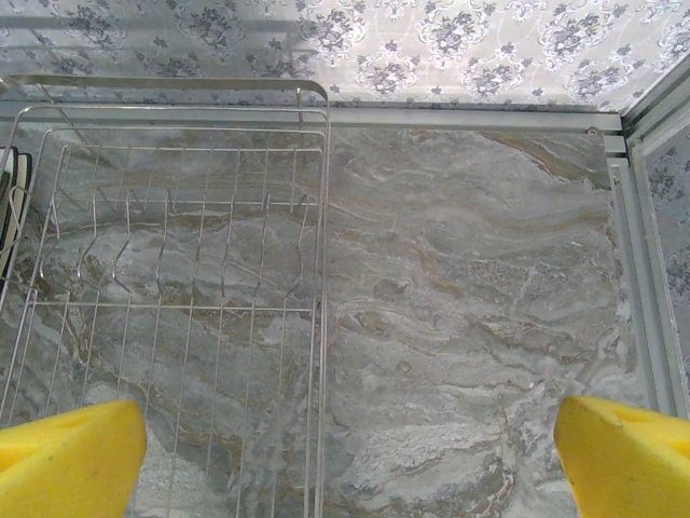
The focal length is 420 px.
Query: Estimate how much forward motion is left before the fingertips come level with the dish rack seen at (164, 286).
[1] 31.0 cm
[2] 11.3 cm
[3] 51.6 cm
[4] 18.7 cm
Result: 1
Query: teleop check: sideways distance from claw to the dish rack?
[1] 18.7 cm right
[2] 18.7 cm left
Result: 2
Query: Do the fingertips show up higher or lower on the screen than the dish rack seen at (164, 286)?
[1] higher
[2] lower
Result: 2
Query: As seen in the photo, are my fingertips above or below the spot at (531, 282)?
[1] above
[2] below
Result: 2
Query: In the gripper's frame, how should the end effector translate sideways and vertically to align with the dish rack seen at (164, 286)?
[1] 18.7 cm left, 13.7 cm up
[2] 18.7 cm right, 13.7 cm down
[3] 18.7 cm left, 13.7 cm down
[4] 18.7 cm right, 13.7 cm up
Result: 3
